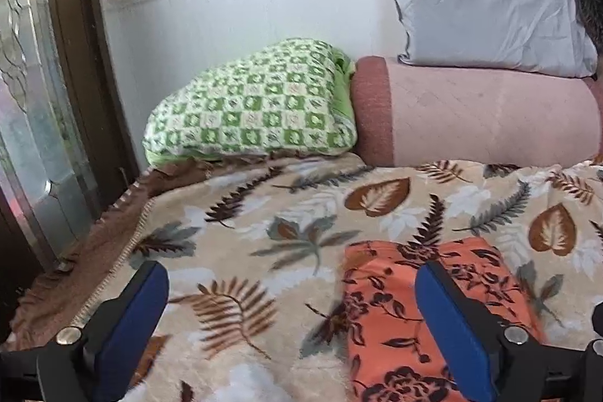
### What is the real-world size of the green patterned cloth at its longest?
about 19.8 inches

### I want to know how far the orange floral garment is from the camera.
about 10.2 inches

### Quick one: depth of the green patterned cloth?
about 30.2 inches

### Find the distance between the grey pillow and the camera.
about 29.9 inches

